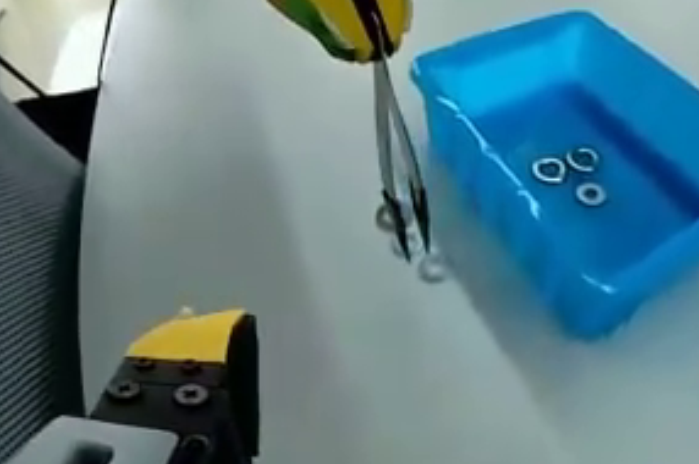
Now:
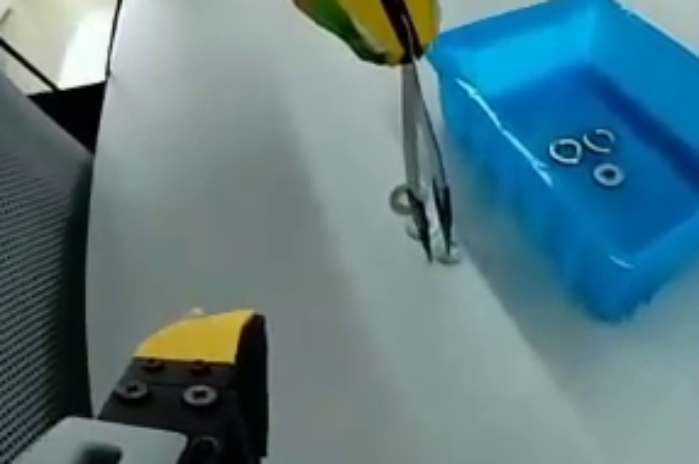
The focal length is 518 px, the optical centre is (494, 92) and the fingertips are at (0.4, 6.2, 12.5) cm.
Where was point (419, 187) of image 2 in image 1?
[395, 195]
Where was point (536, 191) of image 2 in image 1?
[519, 211]
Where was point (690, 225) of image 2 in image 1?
[672, 246]
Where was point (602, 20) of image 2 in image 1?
[588, 39]
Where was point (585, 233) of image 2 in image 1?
[567, 252]
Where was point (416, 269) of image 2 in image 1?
[400, 287]
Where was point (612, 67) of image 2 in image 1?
[598, 86]
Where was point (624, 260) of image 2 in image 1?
[604, 280]
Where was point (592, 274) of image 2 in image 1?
[572, 294]
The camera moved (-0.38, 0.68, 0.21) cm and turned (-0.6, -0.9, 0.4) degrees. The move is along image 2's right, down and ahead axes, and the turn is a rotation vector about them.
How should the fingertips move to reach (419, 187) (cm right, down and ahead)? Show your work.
Same point in image 1: (395, 195)
Lens distortion: too large to triangulate
Estimated depth ≈ 19.3 cm
Right of the camera = (x - centre x) × depth / focal length = (419 - 494) × 19.3 / 518 = -2.8 cm
Down from the camera = (y - centre y) × depth / focal length = (187 - 92) × 19.3 / 518 = 3.5 cm
From the fingertips = (right, down, depth) - fingertips = (-2.8, 3.5, 19.3) - (0.4, 6.2, 12.5) = (-3.2, -2.7, 6.8) cm
If I closed now, would that point be between the fingertips? no
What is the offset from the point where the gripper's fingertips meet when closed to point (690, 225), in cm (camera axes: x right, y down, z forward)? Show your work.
Same point in image 1: (672, 246)
Lens distortion: too large to triangulate
Estimated depth ≈ 17.2 cm
Right of the camera ≈ 7.0 cm
Down from the camera ≈ 4.8 cm
From the fingertips = (right, down, depth) - fingertips = (7.0, 4.8, 17.2) - (0.4, 6.2, 12.5) = (6.6, -1.4, 4.7) cm
If I closed now, would that point be between the fingertips? no
